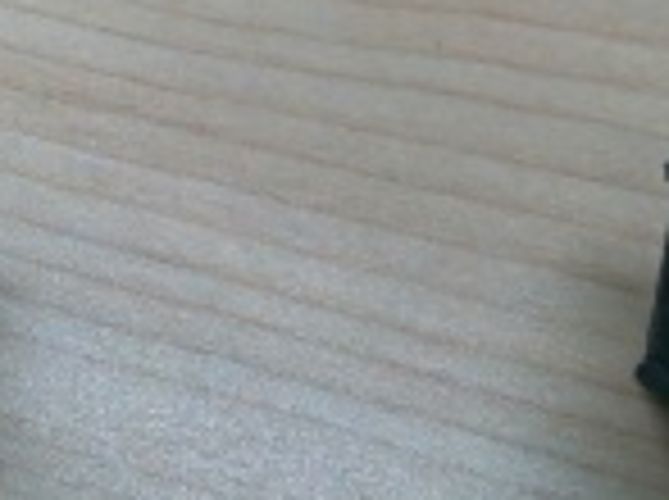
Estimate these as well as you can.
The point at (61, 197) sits 10.8cm from the camera.
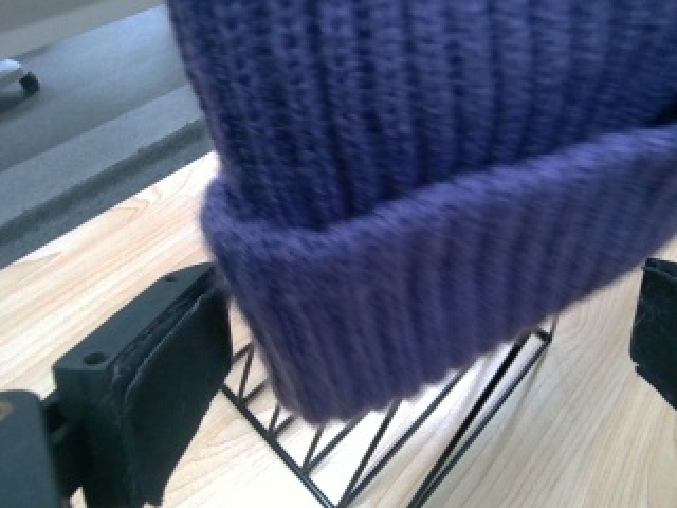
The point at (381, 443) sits 29.3cm from the camera.
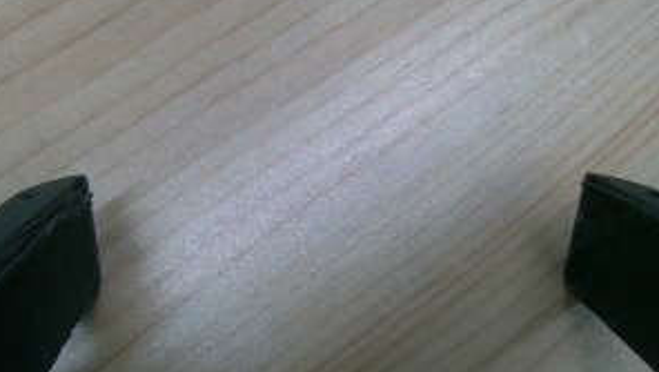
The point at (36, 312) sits 6.5cm from the camera.
